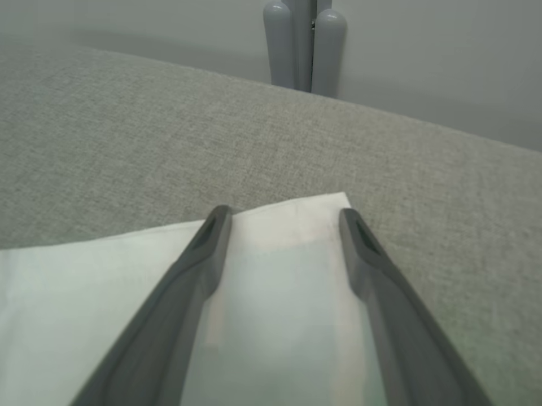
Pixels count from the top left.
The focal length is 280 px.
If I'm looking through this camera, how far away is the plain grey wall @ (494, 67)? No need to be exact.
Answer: 10 inches
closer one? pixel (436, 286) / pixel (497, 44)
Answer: pixel (436, 286)
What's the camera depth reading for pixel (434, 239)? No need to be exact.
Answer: 4 inches
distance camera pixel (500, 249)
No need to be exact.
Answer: 4 inches
